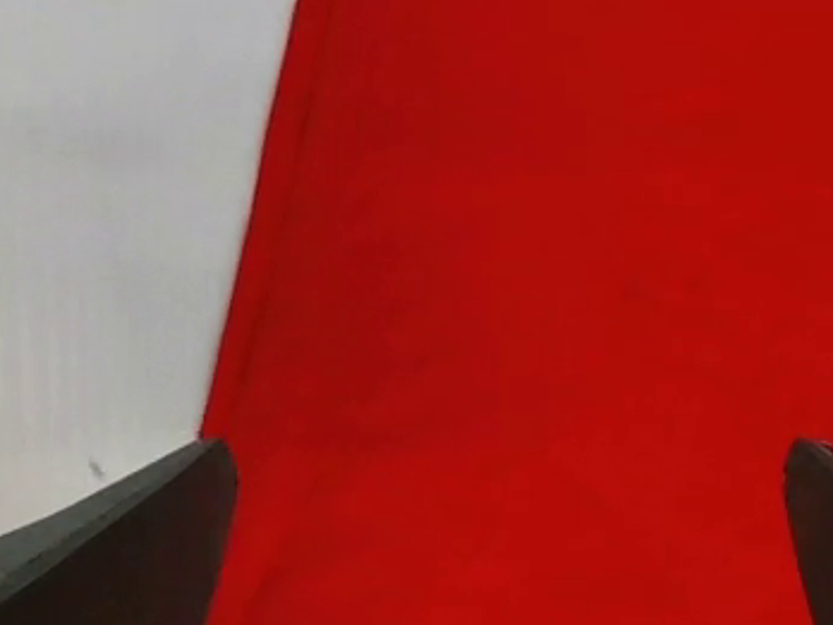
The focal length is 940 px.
Input: What's the approach distance from the fingertips to the red cloth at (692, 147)? Measure in cm. Roughly is fine. Digits only.
Output: 15
Input: Does the end effector need a leftward or rightward shift to align with the red cloth?
Output: right
